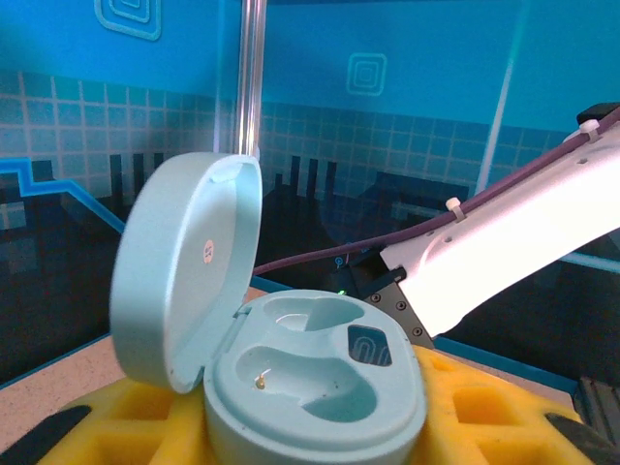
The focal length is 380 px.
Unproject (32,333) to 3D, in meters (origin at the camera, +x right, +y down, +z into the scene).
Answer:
(-0.403, 0.148, 0.542)

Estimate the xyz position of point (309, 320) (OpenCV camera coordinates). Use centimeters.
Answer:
(0.0, 2.3, 9.7)

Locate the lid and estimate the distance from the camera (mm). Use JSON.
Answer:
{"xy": [185, 272], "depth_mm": 70}

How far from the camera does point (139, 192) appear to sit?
65.2cm

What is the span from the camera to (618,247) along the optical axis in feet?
1.92

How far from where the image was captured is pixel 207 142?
0.77 metres

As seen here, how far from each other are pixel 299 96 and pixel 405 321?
648 mm

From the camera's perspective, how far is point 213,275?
0.09 metres

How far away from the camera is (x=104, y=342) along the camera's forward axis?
0.61 meters

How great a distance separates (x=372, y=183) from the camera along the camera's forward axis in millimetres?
752

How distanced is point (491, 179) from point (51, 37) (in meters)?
0.69

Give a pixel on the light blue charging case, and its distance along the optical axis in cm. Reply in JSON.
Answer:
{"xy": [320, 388], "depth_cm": 6.8}

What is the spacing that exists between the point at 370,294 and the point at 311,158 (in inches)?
23.59

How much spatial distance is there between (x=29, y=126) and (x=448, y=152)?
25.21 inches

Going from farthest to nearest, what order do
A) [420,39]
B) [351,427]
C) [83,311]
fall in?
[420,39] > [83,311] > [351,427]

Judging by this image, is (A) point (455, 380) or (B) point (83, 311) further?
(B) point (83, 311)

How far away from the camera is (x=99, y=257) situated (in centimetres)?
61.1

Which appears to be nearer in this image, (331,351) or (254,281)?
(331,351)

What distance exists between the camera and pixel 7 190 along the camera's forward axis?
0.47 m
